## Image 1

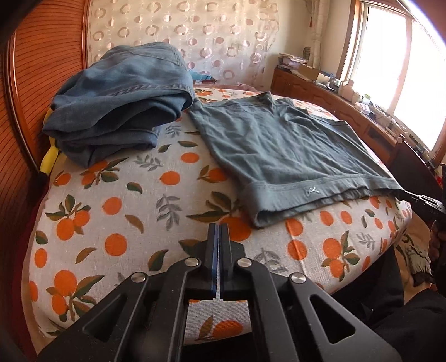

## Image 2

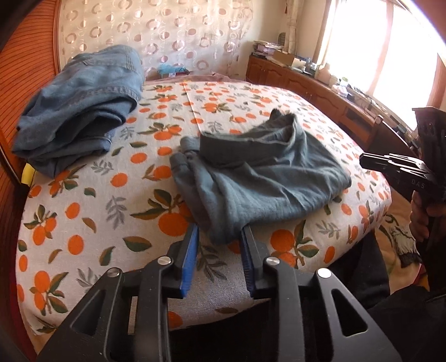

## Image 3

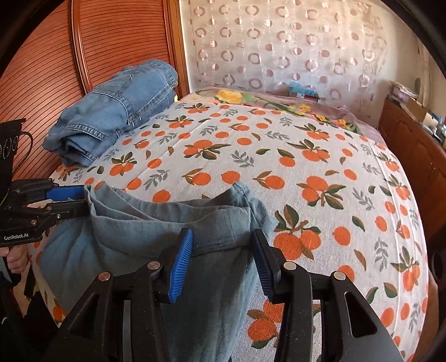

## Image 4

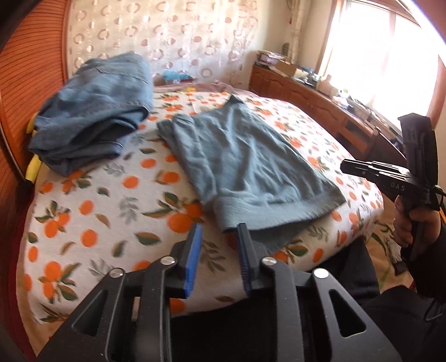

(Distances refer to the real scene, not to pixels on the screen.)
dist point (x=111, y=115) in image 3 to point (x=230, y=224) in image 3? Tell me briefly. About 27.3 centimetres, straight-line.
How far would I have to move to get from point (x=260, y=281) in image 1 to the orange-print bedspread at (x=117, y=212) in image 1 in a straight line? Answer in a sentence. It's about 13.0 centimetres.
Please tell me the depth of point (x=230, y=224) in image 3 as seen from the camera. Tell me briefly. Looks like 12.4 centimetres.
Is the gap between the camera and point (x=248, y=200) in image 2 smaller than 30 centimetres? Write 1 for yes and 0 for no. 1
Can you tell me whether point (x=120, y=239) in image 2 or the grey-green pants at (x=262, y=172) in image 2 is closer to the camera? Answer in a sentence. Point (x=120, y=239) in image 2 is closest.
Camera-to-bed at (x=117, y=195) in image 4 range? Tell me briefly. Somewhere near 17.2 centimetres.
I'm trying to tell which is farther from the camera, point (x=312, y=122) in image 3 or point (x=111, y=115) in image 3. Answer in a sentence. My answer is point (x=312, y=122) in image 3.
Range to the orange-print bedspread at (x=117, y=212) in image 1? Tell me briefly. About 13.4 centimetres from the camera.
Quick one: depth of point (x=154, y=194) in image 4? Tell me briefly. Depth: 18.3 centimetres.
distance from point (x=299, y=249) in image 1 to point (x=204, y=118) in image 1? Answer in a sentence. I get 22.5 centimetres.
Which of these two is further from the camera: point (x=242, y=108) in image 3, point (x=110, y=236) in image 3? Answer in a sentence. Point (x=242, y=108) in image 3 is further away.
